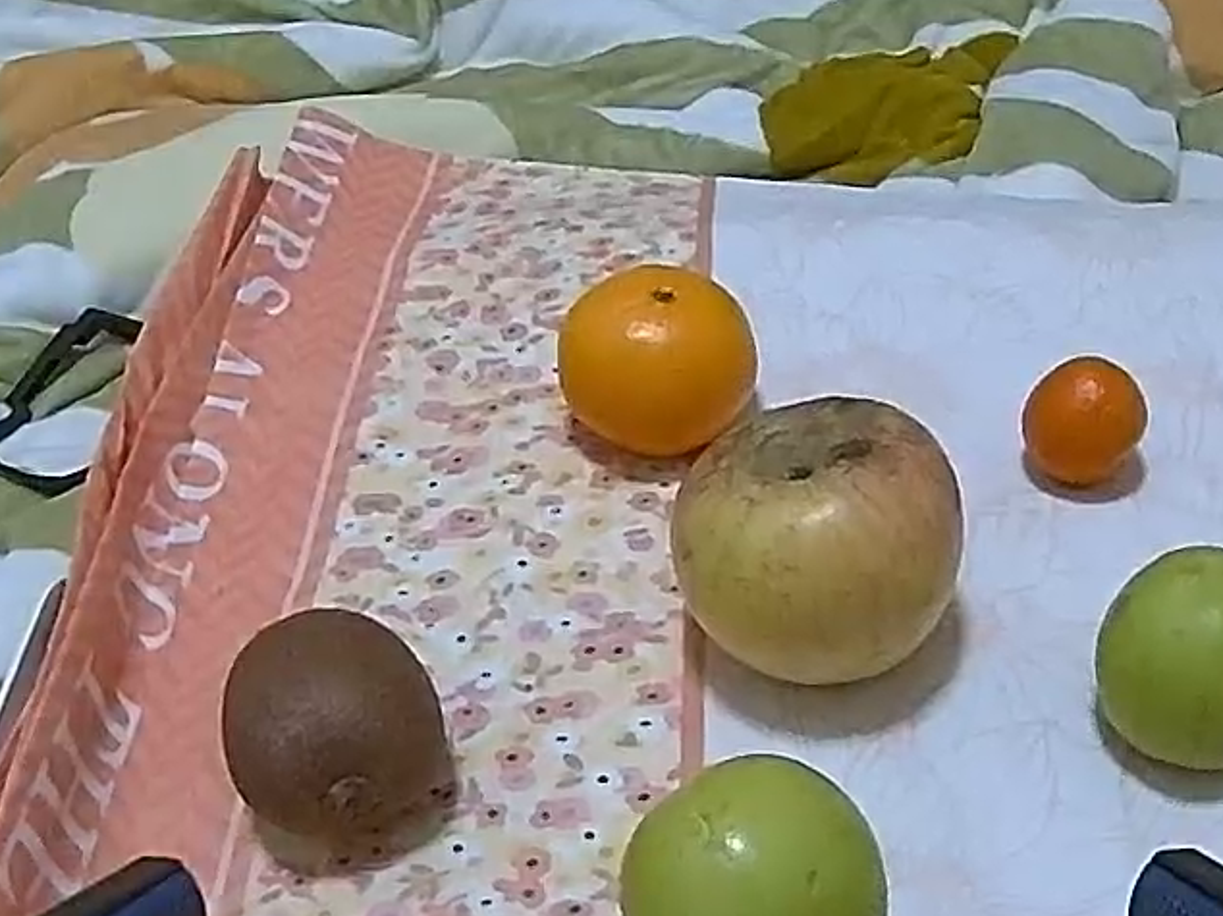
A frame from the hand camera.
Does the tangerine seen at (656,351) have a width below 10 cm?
yes
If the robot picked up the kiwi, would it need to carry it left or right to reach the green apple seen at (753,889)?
right
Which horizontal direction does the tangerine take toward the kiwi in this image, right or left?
left
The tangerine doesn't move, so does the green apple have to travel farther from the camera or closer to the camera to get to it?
farther
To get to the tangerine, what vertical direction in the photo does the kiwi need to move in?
up
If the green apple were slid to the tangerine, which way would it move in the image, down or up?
up
